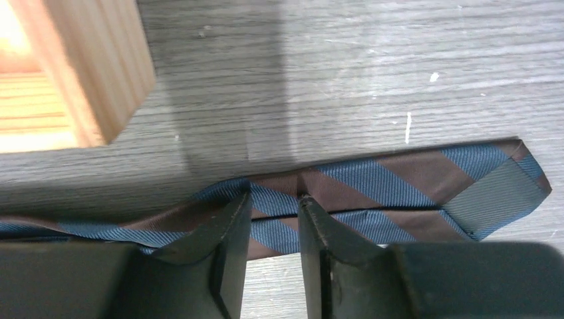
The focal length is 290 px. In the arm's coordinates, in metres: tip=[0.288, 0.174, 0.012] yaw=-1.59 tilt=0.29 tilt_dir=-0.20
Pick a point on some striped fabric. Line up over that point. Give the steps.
Striped fabric: at (400, 196)
Where the gripper would land: (272, 197)
Offset right in the image ≈ 0.068 m
Offset up in the image ≈ -0.001 m
Image right, in the arm's axes = (cos(yaw), sin(yaw)) = (cos(-1.59), sin(-1.59)) = (-0.019, -1.000)
Image up, in the arm's axes = (-sin(yaw), cos(yaw)) = (1.000, -0.019)
Move = offset right × image right + offset up × image up = 0.068 × (-0.019, -1.000) + (-0.001) × (1.000, -0.019) = (-0.002, -0.068) m
New position = tip + move = (0.288, 0.174) + (-0.002, -0.068) = (0.286, 0.106) m
Distance to move = √((-0.002)² + (-0.068)²) = 0.068 m
Lined up to begin with (within 0.02 m)? 0.068 ≥ 0.02, so no
